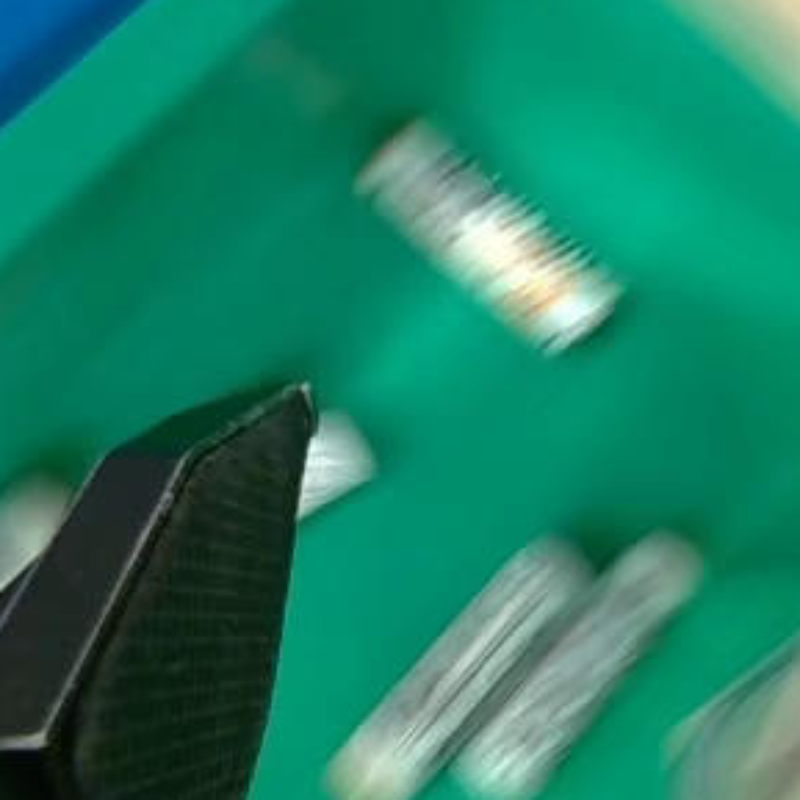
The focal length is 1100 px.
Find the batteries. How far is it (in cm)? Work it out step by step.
Position in the image: (485, 242)
Opposite edges: (380, 150), (594, 330)
Size in the image = sqrt((594 - 380)^2 + (330 - 150)^2) = 280 px
Real size: about 5.3 cm
Depth = focal length * real size / size in the image = 1100 * 5.3 / 280 = 20.8 cm
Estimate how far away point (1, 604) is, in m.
0.063
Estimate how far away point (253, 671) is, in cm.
8.1
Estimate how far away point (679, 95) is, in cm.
15.9
